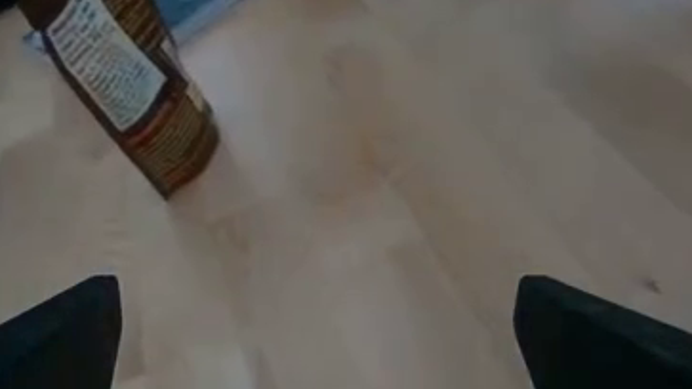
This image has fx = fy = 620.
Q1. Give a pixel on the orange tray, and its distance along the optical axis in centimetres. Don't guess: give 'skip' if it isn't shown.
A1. skip

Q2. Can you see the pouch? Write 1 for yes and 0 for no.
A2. 1

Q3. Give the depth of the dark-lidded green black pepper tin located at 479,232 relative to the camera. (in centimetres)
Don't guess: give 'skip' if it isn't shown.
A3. skip

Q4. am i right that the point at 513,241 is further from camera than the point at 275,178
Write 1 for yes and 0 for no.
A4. 0

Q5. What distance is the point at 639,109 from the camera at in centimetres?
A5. 28.3

